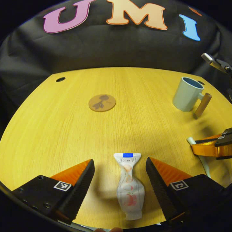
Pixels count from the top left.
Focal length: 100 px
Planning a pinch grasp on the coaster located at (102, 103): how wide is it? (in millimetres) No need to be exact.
77 mm
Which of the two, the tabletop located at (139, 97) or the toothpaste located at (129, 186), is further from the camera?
the tabletop
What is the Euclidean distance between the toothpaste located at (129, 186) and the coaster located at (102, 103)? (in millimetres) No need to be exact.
236 mm
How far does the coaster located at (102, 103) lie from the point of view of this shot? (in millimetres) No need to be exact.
280 mm
